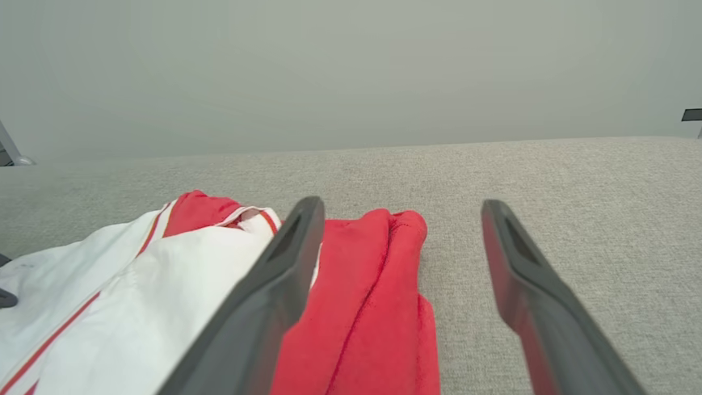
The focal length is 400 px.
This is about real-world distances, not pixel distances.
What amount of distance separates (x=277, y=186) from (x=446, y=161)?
15.3 cm

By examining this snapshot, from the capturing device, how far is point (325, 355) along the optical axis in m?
0.161

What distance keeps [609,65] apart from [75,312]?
0.640 metres

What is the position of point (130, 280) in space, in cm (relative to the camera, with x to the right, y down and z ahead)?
(-11.5, 4.3, 22.1)

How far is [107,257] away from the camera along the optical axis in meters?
0.280

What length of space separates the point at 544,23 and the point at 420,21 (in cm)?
16.7

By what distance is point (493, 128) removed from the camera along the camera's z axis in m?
0.601

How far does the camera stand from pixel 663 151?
0.339 m

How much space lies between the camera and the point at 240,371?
6.7 centimetres

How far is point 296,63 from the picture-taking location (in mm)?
585

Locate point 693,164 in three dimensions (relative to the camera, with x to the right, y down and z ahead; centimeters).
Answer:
(29.8, -2.8, 31.4)

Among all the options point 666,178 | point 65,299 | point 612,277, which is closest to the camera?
point 612,277

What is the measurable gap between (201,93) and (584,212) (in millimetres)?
573

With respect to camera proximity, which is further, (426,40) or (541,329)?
(426,40)

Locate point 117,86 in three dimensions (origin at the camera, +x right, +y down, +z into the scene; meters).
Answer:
(-0.371, -0.177, 0.654)

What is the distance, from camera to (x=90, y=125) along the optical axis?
2.321ft

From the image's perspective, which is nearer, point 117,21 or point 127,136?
point 117,21

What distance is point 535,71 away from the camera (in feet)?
1.767

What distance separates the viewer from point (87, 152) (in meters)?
0.746

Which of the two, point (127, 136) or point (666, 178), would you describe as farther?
point (127, 136)

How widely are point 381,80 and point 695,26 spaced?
1.418 feet

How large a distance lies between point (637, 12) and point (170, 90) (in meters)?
0.689

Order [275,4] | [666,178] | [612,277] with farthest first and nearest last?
[275,4], [666,178], [612,277]
